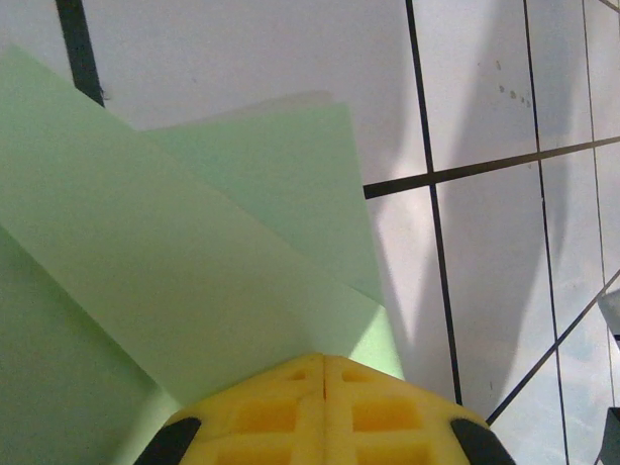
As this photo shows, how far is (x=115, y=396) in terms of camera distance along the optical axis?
69 mm

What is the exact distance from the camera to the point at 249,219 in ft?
0.28

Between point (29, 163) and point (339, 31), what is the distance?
0.08m

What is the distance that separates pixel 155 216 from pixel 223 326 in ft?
0.09

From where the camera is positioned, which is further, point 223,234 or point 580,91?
point 580,91

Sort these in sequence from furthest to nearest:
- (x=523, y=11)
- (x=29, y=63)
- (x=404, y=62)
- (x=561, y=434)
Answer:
(x=561, y=434) → (x=523, y=11) → (x=404, y=62) → (x=29, y=63)

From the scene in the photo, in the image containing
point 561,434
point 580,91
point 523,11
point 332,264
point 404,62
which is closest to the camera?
point 332,264

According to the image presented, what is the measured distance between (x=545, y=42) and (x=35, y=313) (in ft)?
0.81

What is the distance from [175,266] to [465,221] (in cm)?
11.1

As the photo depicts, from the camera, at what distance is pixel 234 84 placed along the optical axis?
85 mm

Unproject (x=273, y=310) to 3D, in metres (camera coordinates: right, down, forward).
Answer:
(-0.008, 0.017, 0.089)

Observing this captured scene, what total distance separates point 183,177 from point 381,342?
0.07m

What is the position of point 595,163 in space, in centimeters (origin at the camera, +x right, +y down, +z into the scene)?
(19.2, -4.7, 26.4)

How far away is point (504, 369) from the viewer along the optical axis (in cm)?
16.9

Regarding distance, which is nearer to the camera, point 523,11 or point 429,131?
point 429,131

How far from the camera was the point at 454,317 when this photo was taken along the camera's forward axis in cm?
14.3

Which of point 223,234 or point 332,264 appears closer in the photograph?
point 223,234

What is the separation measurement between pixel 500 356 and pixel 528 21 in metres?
0.16

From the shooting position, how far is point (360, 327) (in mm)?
108

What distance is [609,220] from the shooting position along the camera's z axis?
0.935ft

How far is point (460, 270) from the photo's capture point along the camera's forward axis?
14.6 cm

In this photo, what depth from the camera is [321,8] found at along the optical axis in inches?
4.02

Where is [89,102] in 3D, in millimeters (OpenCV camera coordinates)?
(-37, -22, 66)
